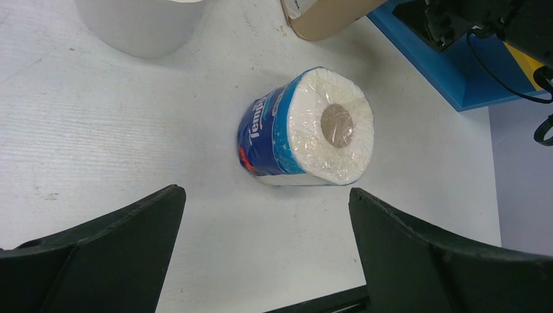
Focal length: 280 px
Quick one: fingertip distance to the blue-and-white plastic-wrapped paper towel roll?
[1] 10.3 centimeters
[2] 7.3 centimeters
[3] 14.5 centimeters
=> 1
